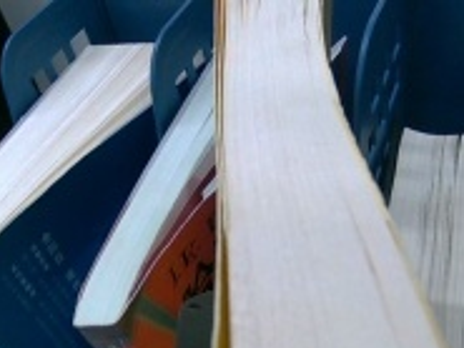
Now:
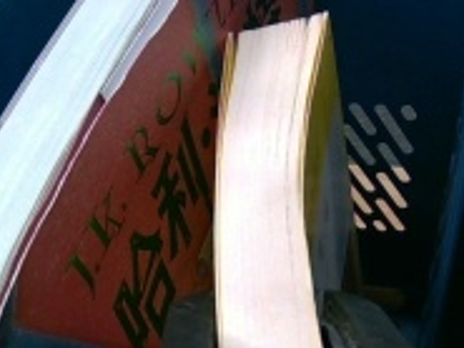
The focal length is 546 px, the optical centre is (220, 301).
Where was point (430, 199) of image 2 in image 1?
hidden
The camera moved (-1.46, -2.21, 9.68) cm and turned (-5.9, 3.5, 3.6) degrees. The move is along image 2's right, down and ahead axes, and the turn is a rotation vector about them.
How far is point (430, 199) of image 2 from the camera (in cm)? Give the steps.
In image 1: hidden, so can't triangulate
Estimated depth: about 26.3 cm
